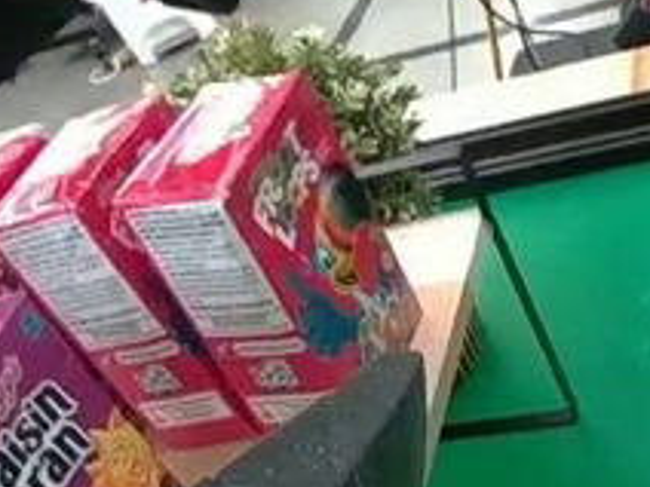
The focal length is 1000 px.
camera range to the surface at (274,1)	3.895 metres
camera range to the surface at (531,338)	0.589 metres
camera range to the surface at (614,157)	0.690 metres
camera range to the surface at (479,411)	0.563 metres
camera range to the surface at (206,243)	0.320 metres
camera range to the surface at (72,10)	0.356 metres
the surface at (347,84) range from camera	0.510 metres
